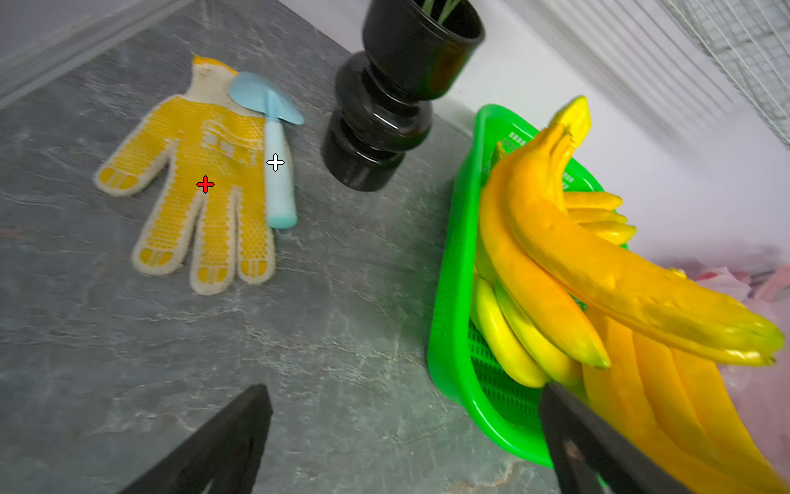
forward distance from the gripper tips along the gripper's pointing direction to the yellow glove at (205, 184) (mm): 176
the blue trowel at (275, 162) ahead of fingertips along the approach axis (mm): 198
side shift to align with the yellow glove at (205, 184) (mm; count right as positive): -169
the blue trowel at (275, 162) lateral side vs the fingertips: left
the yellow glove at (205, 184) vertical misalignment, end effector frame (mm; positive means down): -22
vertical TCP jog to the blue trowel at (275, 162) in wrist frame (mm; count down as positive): -35
